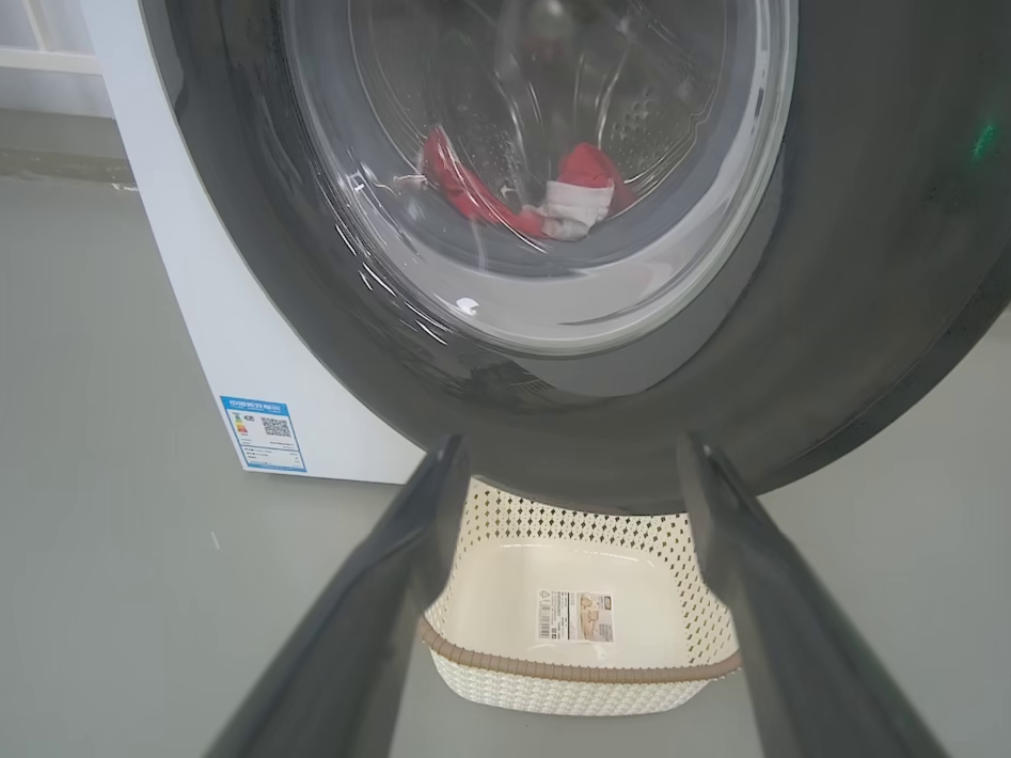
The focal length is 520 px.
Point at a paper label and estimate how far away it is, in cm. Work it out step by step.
Location: (570, 612)
Opposite edges: (537, 614), (613, 617)
Size in pixels = sqrt((613 - 537)**2 + (617 - 614)**2) = 76 px
Physical size ~ 7.8 cm
Distance from the camera = focal length * physical size / size in pixels = 520 * 7.8 / 76 = 53.4 cm
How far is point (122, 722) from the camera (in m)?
0.423
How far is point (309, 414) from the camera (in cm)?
54.7
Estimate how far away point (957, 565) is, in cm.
65.5
